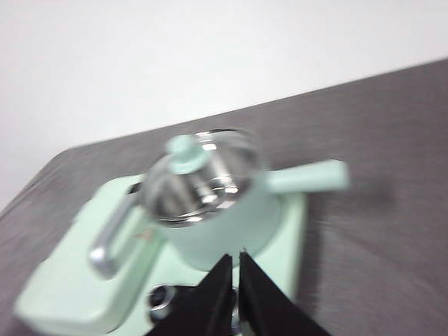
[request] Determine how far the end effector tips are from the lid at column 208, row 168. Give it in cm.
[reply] Around 28.8 centimetres.
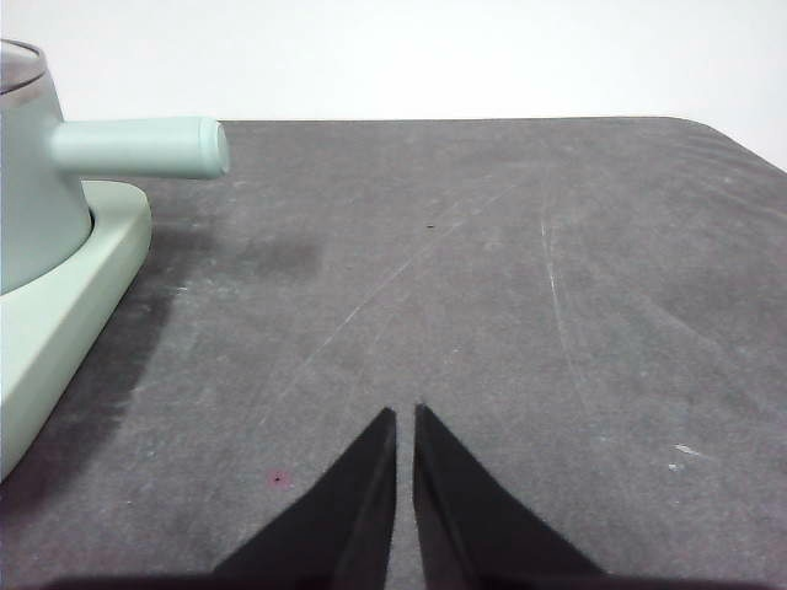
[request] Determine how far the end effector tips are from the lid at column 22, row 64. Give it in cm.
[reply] Around 27.8 centimetres.
